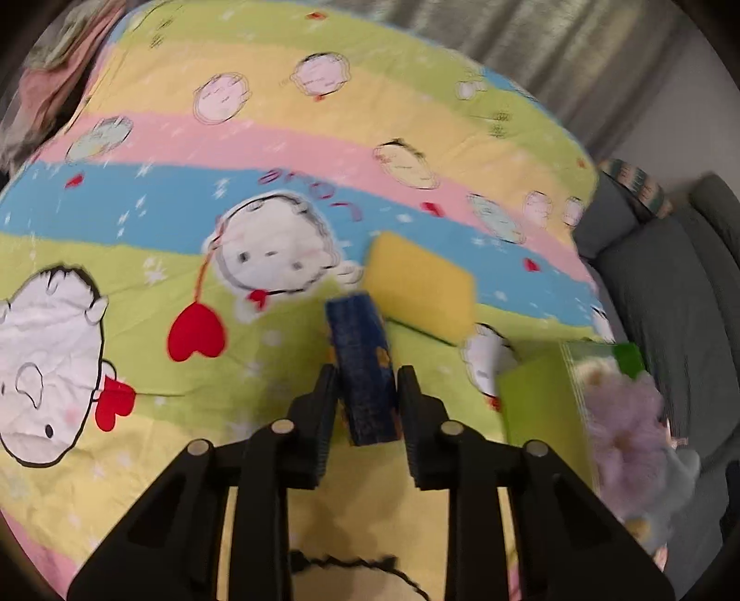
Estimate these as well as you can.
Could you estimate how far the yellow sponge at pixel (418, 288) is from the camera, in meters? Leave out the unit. 0.199
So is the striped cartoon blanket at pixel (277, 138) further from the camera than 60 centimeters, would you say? No.
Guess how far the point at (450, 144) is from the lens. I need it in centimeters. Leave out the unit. 38.9
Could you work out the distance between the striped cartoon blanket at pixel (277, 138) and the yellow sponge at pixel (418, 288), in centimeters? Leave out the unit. 25.9
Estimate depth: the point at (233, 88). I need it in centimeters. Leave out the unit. 26.5
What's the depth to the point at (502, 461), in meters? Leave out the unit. 0.067
